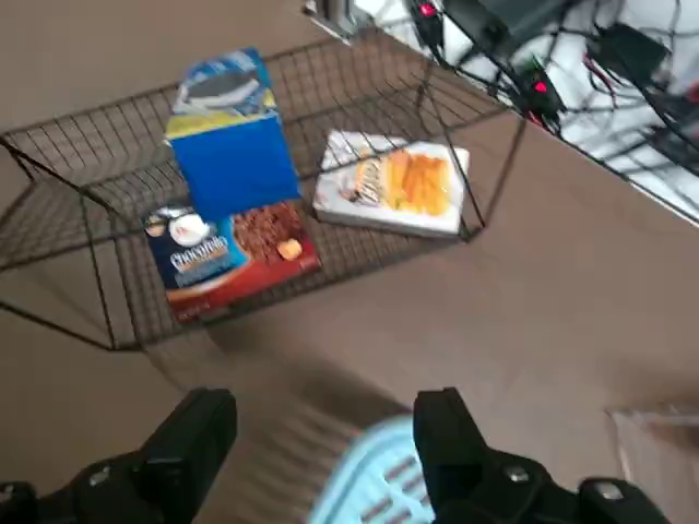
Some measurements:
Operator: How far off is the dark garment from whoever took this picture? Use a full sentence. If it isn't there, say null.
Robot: null
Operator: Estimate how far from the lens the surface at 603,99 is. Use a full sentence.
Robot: The image puts the surface at 603,99 at a depth of 53.3 cm.
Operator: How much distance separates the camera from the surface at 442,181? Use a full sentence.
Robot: The image puts the surface at 442,181 at a depth of 45.9 cm.
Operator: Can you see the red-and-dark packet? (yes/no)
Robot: yes
